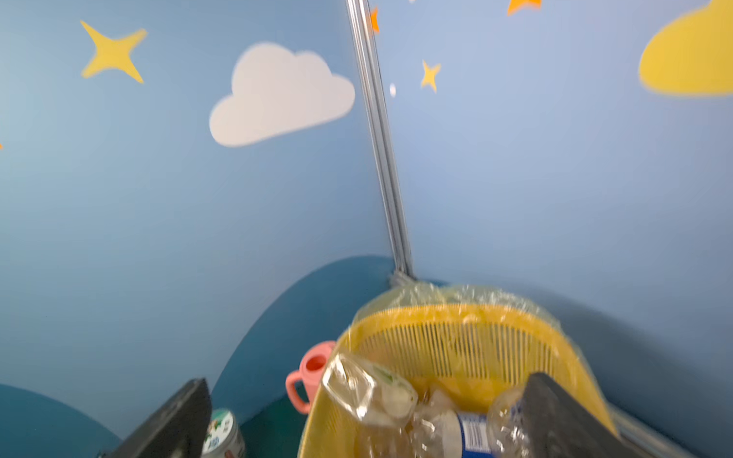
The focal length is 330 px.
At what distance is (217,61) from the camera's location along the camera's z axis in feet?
1.794

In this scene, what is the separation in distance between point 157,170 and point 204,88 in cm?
15.5

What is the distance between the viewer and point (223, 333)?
26.29 inches

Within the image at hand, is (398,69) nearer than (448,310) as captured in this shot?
No

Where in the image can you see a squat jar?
(222, 448)

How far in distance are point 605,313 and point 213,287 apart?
2.152ft

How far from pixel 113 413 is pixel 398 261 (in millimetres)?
641

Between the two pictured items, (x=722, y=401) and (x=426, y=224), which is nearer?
(x=722, y=401)

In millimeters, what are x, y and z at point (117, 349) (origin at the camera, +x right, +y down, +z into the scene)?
(-443, 200, 580)

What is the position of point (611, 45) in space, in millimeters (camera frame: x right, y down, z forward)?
(258, -182, 343)

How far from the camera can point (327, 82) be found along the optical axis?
2.142 ft

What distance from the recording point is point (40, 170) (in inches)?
18.40

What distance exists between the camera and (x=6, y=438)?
53.2 cm

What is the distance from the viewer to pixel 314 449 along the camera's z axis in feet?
0.994

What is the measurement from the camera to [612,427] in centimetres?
27.2

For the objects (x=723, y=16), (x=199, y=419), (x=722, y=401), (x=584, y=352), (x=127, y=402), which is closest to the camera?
(x=199, y=419)

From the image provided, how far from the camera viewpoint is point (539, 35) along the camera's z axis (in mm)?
397

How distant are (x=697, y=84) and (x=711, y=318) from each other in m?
0.240
